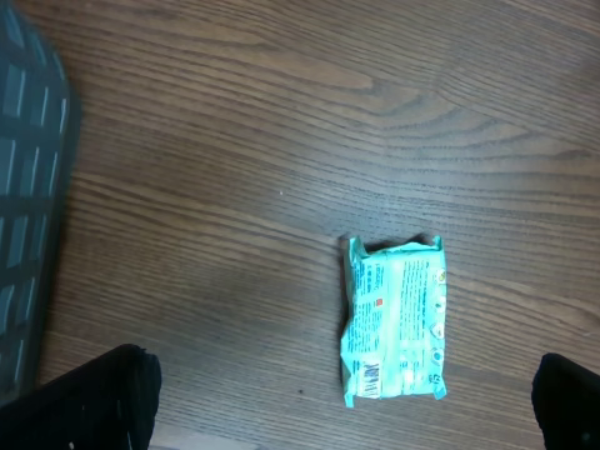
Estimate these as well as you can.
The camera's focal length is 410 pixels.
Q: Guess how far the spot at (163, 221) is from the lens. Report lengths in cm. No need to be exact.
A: about 30 cm
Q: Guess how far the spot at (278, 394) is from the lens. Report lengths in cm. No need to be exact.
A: about 30 cm
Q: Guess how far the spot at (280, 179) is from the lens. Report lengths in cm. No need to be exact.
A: about 30 cm
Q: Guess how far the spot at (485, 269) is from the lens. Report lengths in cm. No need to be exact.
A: about 30 cm
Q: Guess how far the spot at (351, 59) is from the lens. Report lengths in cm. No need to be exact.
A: about 30 cm
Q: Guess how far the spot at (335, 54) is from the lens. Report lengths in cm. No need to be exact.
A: about 30 cm
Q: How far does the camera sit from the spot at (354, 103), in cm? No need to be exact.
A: about 30 cm
